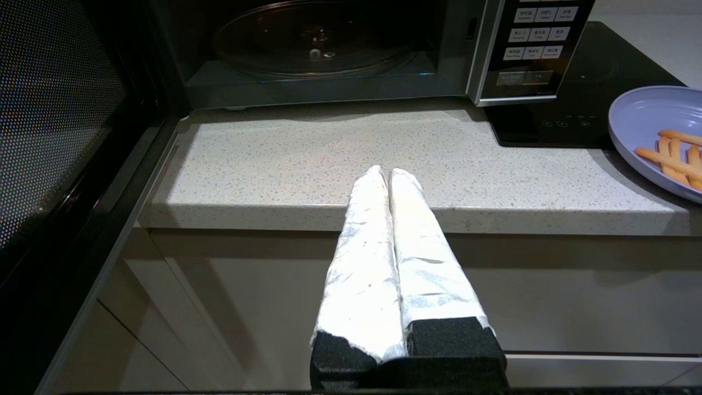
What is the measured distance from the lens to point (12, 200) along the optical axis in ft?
0.868

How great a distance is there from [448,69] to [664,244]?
11.93 inches

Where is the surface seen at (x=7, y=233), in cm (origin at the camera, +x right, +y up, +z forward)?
(-25.2, -2.3, 25.7)

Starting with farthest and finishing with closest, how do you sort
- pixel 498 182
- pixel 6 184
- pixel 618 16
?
pixel 618 16 → pixel 498 182 → pixel 6 184

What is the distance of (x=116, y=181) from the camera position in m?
0.327

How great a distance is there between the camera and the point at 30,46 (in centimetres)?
27.4

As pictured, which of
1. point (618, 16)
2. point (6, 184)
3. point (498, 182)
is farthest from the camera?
point (618, 16)

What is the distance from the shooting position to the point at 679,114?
43.5 cm

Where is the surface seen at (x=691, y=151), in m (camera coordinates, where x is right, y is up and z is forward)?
(0.383, 0.057, 0.396)

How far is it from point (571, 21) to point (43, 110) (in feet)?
1.675

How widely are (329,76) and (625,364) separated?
651mm

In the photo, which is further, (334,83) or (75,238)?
(334,83)

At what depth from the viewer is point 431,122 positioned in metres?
0.454

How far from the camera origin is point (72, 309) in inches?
10.27

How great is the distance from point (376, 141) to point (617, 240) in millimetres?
282

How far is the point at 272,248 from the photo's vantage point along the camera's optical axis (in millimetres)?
421

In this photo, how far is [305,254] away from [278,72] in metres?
0.223

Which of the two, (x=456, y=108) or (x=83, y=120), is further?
(x=456, y=108)

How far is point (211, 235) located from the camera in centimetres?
41.2

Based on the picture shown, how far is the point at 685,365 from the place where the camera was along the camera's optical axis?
0.570 metres

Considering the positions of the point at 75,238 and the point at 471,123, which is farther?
the point at 471,123

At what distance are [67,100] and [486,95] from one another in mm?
434

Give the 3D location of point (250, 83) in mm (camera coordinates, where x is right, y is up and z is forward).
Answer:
(-125, 147, 437)
